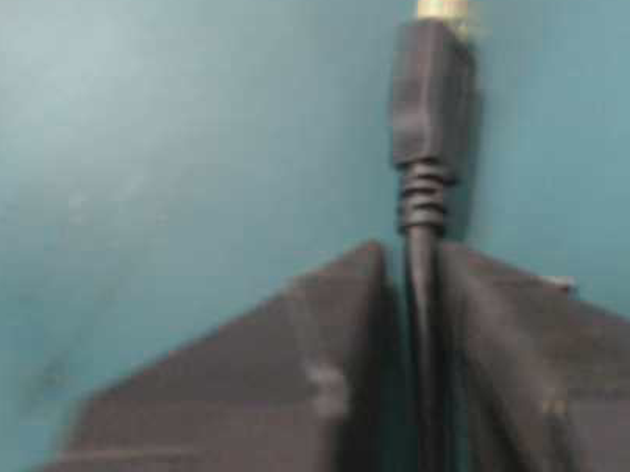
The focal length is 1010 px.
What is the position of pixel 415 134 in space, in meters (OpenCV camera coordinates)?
(0.014, -0.014, 0.141)

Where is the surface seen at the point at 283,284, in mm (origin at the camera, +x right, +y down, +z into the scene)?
(-5, 7, 146)

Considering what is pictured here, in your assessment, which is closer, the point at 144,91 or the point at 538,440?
the point at 538,440

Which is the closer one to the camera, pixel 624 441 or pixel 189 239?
pixel 624 441

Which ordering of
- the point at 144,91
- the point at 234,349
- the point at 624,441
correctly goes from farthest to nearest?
the point at 144,91 > the point at 234,349 > the point at 624,441

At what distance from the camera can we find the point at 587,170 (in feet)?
0.52

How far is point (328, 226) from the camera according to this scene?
14.9cm

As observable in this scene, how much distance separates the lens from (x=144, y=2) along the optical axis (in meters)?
0.16

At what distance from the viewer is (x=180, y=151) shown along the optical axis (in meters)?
0.15

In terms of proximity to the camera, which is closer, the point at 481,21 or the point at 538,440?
the point at 538,440

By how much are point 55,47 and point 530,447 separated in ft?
0.32

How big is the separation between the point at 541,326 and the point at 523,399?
0.035 feet

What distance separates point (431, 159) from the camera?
140 millimetres

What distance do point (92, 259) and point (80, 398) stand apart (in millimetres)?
20

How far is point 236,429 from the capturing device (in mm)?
84

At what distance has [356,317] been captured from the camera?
12.0 centimetres

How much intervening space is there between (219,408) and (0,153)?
77 millimetres

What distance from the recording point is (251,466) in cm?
8.0

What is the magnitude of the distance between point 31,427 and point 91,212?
0.03 metres

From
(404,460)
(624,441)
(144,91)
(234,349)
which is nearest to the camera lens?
(624,441)

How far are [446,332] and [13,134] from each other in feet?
0.23

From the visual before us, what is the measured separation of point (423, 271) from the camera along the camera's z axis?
0.446 ft

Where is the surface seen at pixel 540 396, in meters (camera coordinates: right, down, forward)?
(0.022, 0.016, 0.100)
